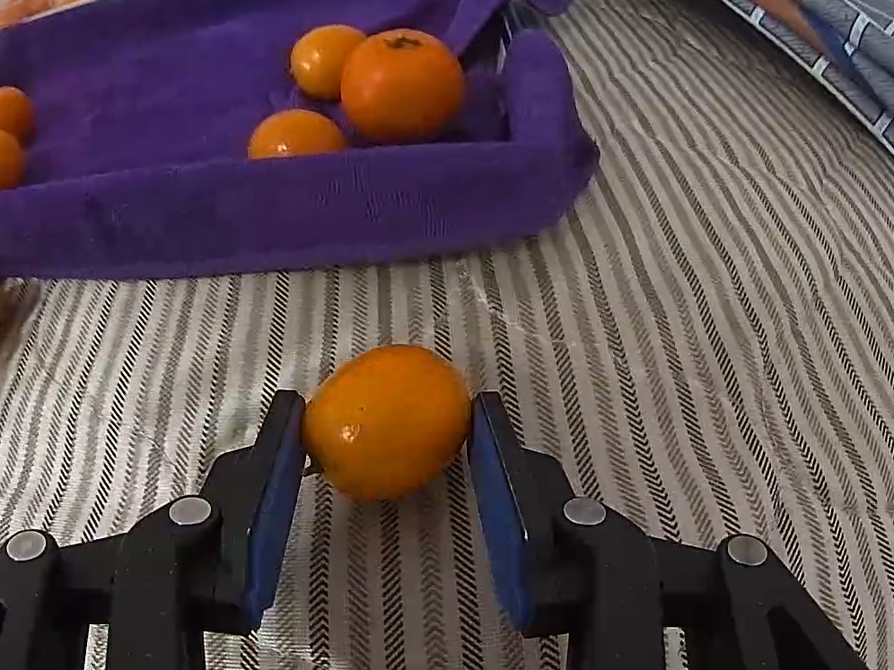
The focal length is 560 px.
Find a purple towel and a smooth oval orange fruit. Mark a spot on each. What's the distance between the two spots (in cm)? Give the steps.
Purple towel: pixel (149, 86), depth ≈ 26.4 cm
Smooth oval orange fruit: pixel (388, 418), depth ≈ 10.4 cm
Offset across the image ≈ 17.5 cm
Depth offset = 26.4 - 10.4 = 16.0 cm
Distance = sqrt(offset across the image^2 + depth offset^2) = sqrt(17.5^2 + 16.0^2) = 23.7 cm
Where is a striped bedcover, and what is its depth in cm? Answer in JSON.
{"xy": [758, 334], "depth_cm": 13.7}
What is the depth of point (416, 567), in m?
0.111
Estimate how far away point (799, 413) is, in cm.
11.9
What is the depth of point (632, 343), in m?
0.142
